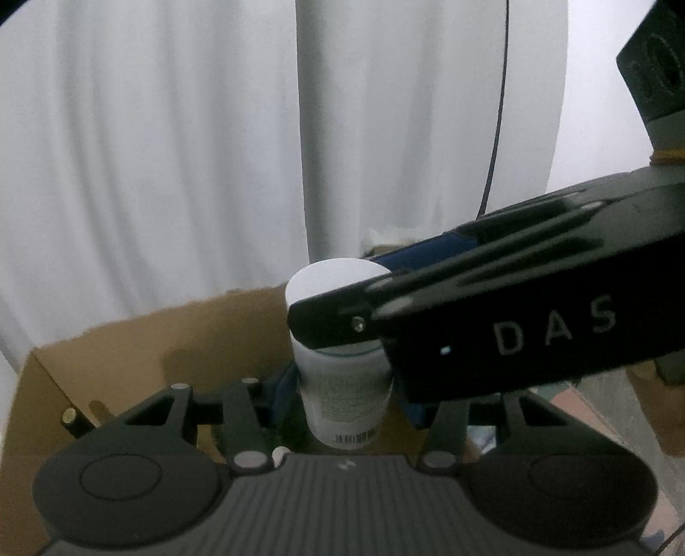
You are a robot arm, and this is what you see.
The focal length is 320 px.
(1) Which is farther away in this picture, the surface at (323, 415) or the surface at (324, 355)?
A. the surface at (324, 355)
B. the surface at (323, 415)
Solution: B. the surface at (323, 415)
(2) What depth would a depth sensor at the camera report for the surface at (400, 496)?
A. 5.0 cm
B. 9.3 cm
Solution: A. 5.0 cm
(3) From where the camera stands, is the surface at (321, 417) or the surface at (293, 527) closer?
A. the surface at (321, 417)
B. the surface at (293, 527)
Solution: B. the surface at (293, 527)
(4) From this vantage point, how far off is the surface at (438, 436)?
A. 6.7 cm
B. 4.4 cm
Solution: A. 6.7 cm
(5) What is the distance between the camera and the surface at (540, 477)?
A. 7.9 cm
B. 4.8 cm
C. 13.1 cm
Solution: B. 4.8 cm
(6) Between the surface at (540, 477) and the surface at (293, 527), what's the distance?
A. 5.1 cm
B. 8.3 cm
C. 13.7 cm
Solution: A. 5.1 cm
